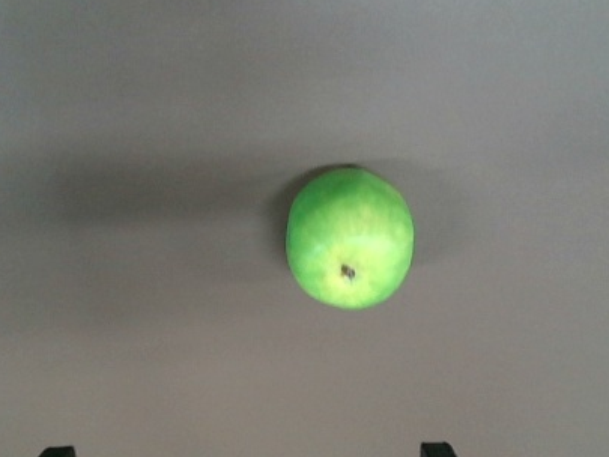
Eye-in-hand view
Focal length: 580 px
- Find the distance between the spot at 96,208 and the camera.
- Close to 38.2 centimetres.
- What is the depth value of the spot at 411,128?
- Estimated at 36.5 centimetres.
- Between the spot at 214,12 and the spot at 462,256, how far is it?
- Around 22.9 centimetres.
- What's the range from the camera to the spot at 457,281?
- The camera is 41.9 centimetres from the spot at 457,281.
